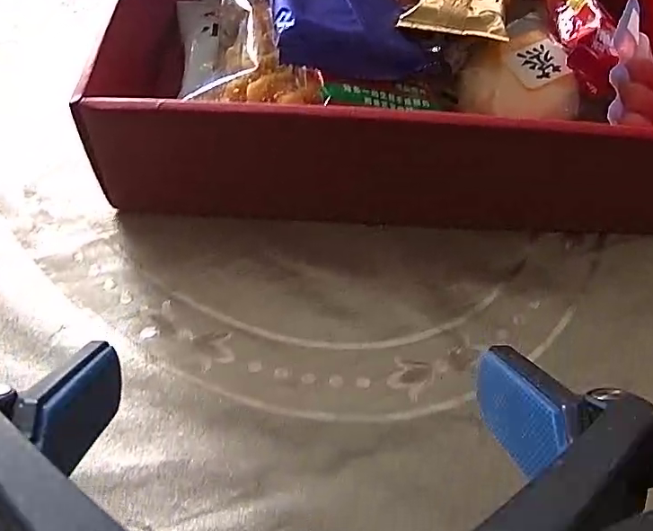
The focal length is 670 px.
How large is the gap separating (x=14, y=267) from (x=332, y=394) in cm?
14.8

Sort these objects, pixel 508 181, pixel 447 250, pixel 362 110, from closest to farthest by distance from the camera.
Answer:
pixel 362 110, pixel 508 181, pixel 447 250

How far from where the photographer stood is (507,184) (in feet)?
0.850

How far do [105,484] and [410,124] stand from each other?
0.561ft

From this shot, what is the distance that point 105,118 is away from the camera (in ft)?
0.767

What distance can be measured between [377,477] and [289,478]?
0.103 feet

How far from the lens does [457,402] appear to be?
9.84 inches

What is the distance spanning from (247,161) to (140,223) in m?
0.066

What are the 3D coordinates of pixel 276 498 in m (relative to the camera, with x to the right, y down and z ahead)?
(-0.017, 0.083, 0.228)

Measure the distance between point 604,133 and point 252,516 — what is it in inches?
7.40

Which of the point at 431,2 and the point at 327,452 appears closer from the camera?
the point at 327,452

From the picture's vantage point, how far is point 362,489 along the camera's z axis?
0.231 metres

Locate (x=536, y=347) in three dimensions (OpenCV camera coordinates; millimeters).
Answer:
(85, 34, 262)

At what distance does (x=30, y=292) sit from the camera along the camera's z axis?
26.7 cm

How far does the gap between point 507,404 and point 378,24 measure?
203 mm

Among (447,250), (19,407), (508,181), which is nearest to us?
(19,407)

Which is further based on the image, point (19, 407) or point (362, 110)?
point (362, 110)

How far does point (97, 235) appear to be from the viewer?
0.928ft

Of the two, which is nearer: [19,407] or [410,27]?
[19,407]

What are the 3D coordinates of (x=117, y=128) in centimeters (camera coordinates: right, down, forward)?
(-7.9, -5.0, 23.9)

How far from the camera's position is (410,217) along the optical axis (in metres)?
0.281

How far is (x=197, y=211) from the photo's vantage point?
28.4cm

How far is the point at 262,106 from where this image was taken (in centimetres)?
23.0
